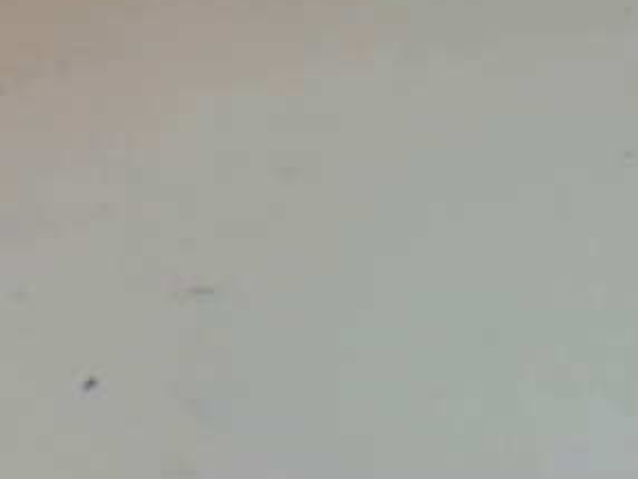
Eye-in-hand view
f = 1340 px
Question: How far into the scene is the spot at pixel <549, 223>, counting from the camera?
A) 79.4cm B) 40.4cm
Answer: B) 40.4cm

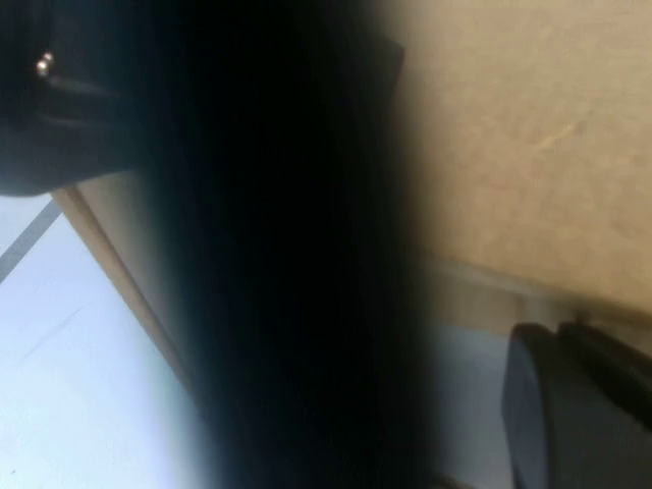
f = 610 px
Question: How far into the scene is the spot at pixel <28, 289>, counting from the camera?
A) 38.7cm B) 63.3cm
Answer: B) 63.3cm

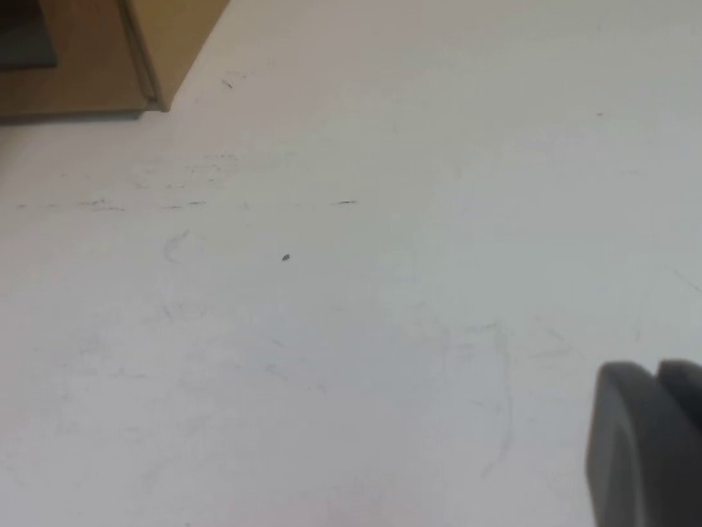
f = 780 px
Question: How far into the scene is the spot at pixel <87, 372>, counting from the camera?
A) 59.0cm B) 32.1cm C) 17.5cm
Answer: B) 32.1cm

